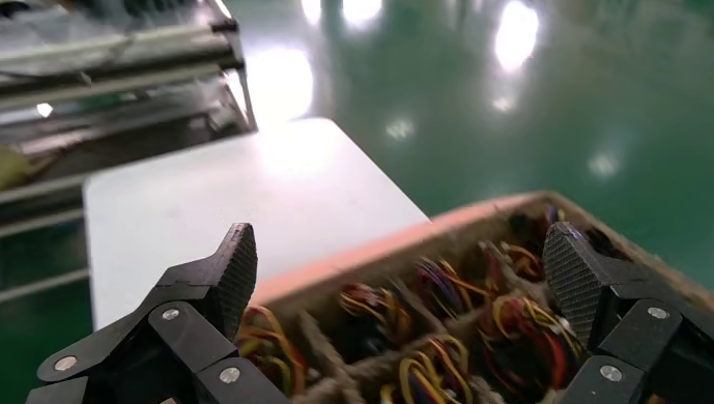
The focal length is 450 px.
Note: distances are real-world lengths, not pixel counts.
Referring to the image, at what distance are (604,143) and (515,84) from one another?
0.768 meters

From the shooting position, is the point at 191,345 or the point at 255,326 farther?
the point at 255,326

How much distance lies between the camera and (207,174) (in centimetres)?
96.2

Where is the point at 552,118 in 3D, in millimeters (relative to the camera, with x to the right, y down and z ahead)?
(1137, -483, 2598)

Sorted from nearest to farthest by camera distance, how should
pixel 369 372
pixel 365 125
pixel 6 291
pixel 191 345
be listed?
pixel 191 345 < pixel 369 372 < pixel 6 291 < pixel 365 125

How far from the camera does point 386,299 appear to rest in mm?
357

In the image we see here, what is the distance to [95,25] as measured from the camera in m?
1.288

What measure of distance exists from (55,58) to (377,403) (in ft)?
3.702

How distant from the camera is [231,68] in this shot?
1304mm

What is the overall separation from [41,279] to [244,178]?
3.429ft

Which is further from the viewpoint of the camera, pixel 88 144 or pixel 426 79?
pixel 426 79

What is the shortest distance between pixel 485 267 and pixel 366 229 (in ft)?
1.305

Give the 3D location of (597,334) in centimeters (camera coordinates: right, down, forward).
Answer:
(6.3, 3.5, 11.5)

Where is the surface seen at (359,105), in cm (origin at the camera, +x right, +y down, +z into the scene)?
(1.5, -59.5, 279.8)

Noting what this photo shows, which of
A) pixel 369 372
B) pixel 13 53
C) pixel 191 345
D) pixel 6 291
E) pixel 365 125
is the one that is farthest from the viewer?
pixel 365 125

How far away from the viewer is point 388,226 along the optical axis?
819 millimetres

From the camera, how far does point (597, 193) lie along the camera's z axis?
2.084 metres

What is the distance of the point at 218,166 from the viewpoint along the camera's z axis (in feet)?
3.227

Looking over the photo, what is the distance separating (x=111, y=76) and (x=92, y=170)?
39.7cm

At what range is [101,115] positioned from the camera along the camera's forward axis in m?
1.671

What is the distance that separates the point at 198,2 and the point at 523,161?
166.5 cm

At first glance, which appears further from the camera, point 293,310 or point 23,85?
point 23,85

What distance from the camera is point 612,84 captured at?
2887mm
